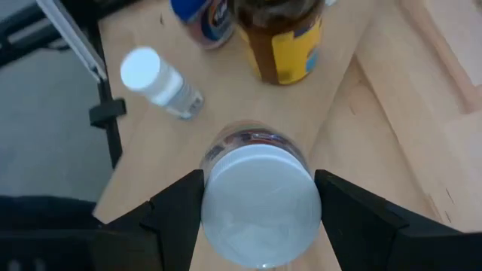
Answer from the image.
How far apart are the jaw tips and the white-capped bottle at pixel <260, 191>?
The Euclidean distance from the gripper fingertips to the white-capped bottle at pixel <260, 191> is 1.4 cm.
